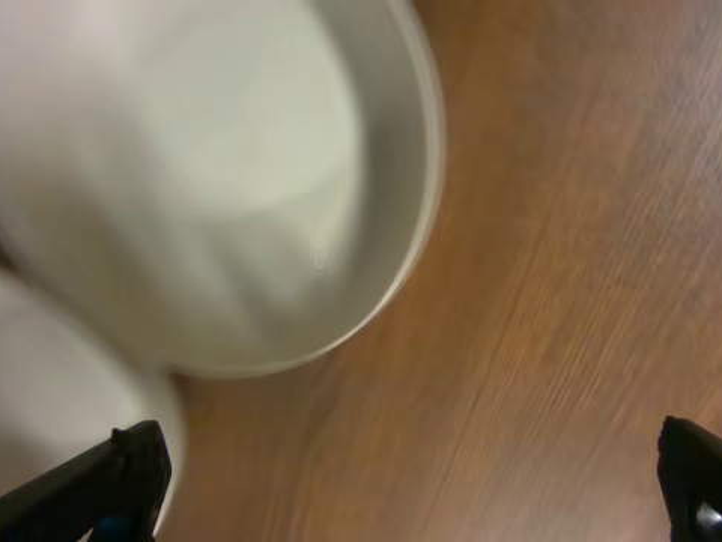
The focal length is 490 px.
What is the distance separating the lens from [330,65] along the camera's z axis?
8.61 inches

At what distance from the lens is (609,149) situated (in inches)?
7.96

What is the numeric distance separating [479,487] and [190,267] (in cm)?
20.2

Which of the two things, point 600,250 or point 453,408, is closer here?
point 600,250

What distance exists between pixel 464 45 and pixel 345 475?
0.243 meters

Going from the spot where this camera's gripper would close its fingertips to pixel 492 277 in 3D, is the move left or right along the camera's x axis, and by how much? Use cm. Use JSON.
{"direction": "right", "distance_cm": 5.7}

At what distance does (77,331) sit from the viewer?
0.251m

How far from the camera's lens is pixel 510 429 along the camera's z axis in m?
0.259

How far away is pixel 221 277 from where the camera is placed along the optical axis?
26.4 cm

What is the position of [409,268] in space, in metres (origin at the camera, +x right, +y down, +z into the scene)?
(0.025, -0.001, 0.242)

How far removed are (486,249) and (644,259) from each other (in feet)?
0.237

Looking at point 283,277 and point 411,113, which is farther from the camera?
point 283,277

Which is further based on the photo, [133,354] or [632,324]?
[133,354]

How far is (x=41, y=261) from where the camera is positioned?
228 mm

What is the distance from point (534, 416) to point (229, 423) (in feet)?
0.587

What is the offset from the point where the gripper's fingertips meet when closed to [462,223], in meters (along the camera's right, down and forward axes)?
(0.041, -0.057, 0.134)

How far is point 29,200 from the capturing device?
0.733ft

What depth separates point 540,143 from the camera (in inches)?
8.21

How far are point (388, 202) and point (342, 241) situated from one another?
0.031m

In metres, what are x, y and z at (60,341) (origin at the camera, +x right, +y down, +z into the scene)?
(-0.178, 0.042, 0.305)

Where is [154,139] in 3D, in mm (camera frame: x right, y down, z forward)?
(-99, -64, 244)

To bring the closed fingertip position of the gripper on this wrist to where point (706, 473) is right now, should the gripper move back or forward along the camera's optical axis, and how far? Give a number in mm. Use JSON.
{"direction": "back", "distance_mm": 20}

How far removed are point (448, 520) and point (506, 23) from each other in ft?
0.882

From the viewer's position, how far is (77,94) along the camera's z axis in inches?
8.99

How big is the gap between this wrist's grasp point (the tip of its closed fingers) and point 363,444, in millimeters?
201
